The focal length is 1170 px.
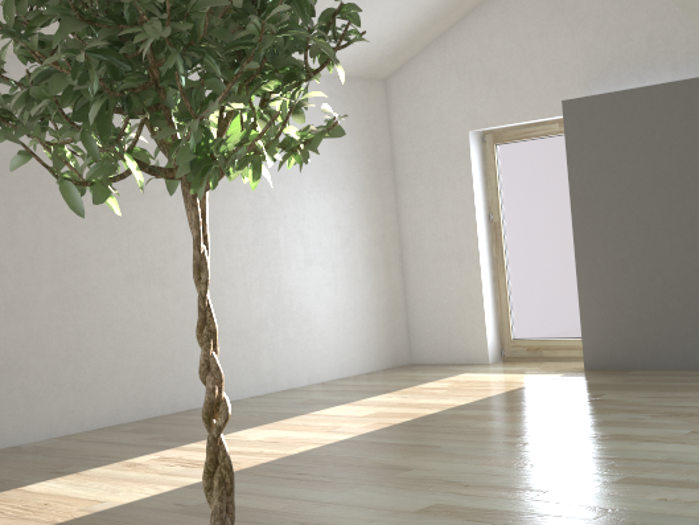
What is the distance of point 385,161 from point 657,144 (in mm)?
3156

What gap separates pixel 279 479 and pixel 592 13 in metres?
5.27

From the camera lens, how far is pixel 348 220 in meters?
11.0

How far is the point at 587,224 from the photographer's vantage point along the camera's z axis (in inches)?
374

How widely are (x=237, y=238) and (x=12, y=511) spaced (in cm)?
420

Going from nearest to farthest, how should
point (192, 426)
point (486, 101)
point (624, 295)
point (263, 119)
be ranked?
point (263, 119) → point (192, 426) → point (624, 295) → point (486, 101)

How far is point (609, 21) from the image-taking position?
958 cm

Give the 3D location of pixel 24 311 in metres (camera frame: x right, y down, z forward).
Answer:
(-2.30, 0.36, 8.73)

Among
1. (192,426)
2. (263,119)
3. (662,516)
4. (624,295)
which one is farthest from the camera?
(624,295)

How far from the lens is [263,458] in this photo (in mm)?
7001

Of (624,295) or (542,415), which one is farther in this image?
(624,295)

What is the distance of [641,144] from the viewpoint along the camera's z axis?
358 inches

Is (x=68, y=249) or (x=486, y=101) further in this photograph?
(x=486, y=101)

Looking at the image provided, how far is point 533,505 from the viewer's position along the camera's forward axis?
504 cm

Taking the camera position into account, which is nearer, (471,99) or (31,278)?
(31,278)

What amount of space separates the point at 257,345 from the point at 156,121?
8061 millimetres

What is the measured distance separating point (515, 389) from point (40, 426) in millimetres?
3483

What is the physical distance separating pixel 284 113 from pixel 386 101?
9268mm

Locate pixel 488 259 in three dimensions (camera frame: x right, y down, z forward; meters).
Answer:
(1.29, -0.02, 10.85)

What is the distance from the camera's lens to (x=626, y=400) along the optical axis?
7.73m

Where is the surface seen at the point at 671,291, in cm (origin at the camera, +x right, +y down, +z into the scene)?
(253, 23, 899)

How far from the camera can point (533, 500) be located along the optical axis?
16.9ft

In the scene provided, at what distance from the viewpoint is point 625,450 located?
6.03 meters
